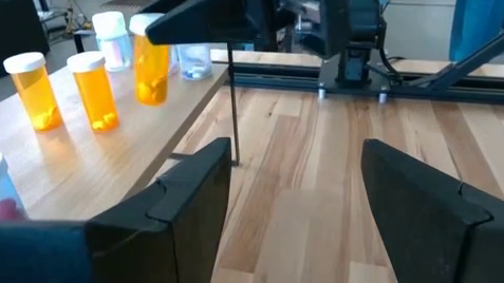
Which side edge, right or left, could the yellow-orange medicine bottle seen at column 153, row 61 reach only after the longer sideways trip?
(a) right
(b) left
(a)

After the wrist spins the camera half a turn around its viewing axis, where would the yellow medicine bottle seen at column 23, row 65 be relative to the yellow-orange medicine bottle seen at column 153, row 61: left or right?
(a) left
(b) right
(b)

